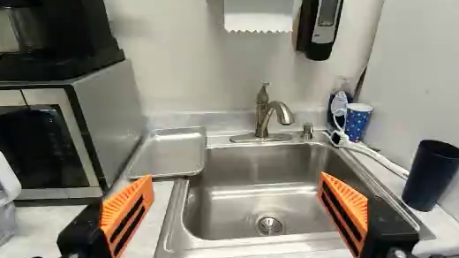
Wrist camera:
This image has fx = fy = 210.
Q: Please provide the camera-relative position of the faucet as an (x, y, z) triple in mm, using the convention x right, y down, z forward.
A: (121, -60, 762)
